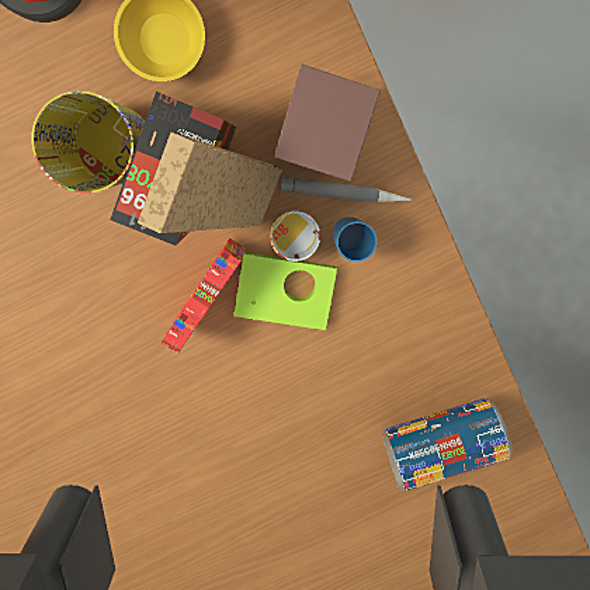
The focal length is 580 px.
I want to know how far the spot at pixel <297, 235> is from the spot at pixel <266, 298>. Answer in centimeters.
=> 7.3 cm.
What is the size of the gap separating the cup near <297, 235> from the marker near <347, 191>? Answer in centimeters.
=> 1.7 cm.
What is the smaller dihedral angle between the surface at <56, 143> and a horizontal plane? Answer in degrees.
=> 88 degrees.
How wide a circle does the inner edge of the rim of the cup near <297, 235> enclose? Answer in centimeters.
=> 4.6 cm.
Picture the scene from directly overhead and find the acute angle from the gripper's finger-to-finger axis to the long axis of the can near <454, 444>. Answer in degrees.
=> 16 degrees.
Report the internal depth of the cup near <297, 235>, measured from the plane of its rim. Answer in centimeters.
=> 2.8 cm.
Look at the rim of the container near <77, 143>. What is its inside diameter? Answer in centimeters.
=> 7.9 cm.
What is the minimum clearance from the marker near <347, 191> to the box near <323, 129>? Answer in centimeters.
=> 0.9 cm.
